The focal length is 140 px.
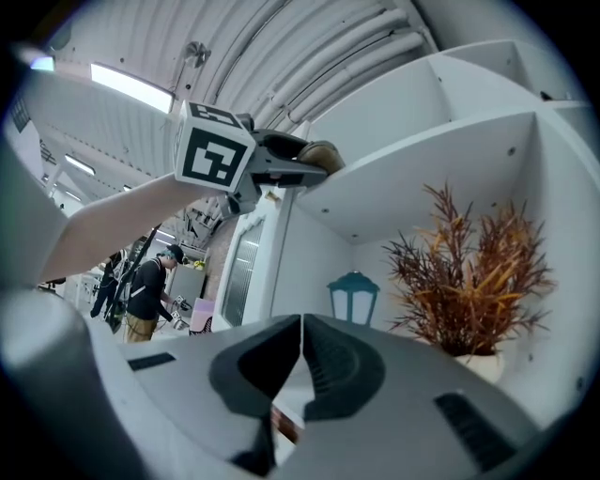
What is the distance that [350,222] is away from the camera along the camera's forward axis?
287 mm

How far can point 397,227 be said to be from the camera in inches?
10.38

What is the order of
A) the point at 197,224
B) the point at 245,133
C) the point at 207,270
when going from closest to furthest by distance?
the point at 245,133, the point at 207,270, the point at 197,224

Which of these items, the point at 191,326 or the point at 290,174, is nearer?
the point at 290,174

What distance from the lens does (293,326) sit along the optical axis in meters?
0.091

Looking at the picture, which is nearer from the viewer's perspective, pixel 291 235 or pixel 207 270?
pixel 291 235

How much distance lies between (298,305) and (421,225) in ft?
0.935

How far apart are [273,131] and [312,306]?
304 millimetres

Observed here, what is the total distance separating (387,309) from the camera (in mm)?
261

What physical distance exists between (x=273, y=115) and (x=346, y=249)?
1.118m

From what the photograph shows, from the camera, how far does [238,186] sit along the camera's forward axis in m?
0.150

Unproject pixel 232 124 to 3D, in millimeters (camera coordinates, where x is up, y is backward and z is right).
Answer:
(112, -107, -66)

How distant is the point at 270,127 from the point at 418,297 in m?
1.355

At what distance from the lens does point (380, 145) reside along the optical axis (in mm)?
373

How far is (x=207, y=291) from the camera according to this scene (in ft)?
6.014

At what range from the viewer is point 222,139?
9.9cm

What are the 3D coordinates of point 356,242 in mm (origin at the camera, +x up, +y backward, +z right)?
(-8, -364, 152)

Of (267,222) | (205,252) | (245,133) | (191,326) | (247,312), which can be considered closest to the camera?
(245,133)

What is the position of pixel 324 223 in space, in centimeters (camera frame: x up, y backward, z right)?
(3.7, -30.5, 5.4)

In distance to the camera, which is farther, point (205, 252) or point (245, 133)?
point (205, 252)

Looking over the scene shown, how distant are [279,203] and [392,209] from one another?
0.678 feet

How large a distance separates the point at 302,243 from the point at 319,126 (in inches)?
15.19

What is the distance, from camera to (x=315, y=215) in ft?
0.935
